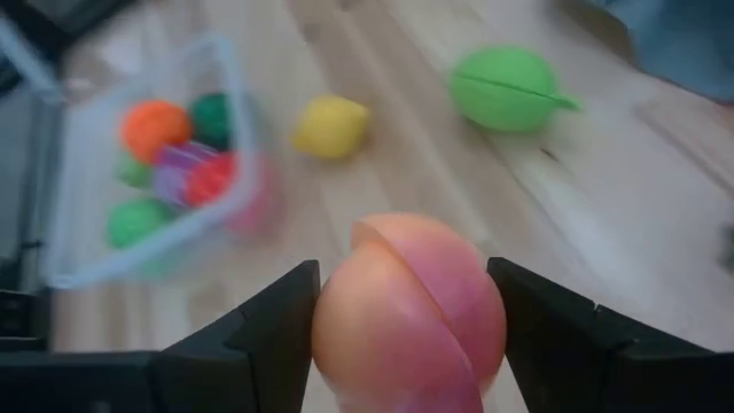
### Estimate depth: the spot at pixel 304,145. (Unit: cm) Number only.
27.2

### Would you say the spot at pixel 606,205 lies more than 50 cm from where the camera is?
no

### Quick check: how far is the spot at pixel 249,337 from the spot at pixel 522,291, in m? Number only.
0.060

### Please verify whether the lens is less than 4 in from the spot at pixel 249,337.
yes

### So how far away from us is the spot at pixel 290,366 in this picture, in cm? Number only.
7.9

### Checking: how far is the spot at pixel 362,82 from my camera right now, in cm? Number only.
31.1

